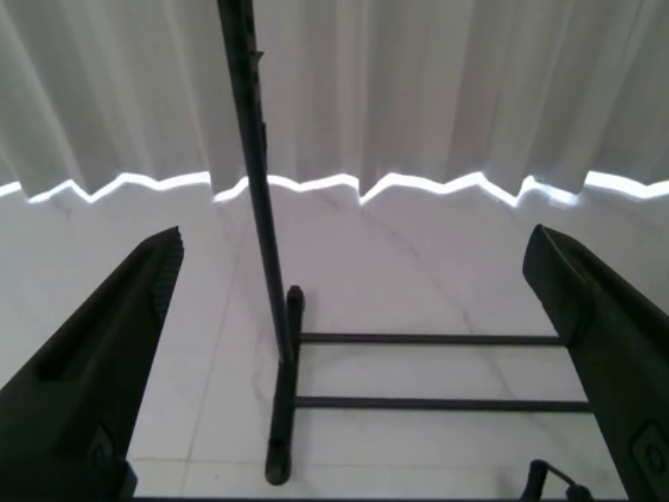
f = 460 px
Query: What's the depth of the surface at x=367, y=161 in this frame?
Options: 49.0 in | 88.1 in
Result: 49.0 in
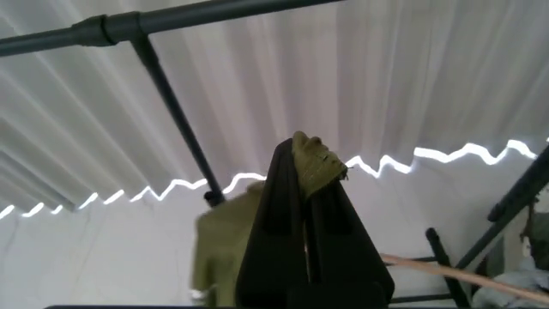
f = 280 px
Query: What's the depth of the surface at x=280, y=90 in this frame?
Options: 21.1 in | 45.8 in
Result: 45.8 in
